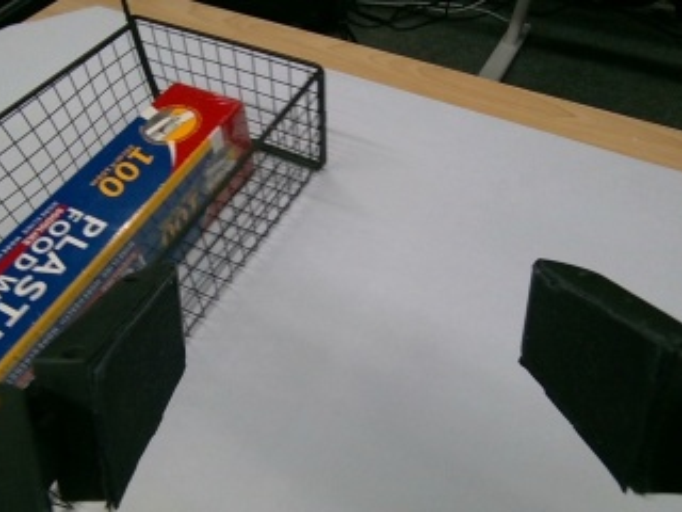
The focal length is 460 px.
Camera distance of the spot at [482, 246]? From the lens, the spot at [482, 246] is about 290mm away.
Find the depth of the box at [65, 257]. The box at [65, 257] appears at a camera distance of 209mm.
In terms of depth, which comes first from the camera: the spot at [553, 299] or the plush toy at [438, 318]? I don't see a plush toy.
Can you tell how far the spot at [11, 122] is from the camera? The photo places the spot at [11, 122] at a depth of 350mm.
